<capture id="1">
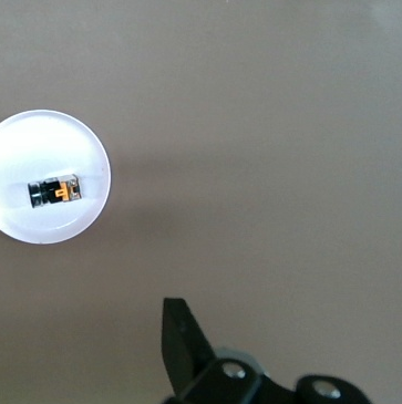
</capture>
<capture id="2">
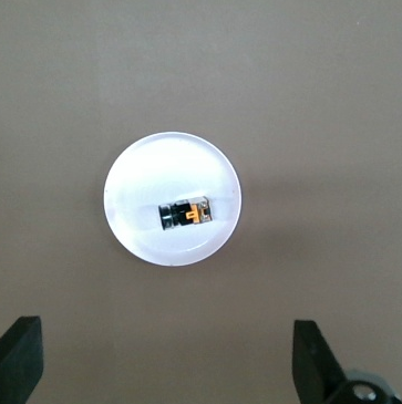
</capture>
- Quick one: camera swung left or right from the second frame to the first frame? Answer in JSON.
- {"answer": "right"}
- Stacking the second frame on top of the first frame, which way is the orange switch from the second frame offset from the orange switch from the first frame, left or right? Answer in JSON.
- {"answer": "right"}
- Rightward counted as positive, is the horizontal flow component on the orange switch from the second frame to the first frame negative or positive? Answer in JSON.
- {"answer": "negative"}
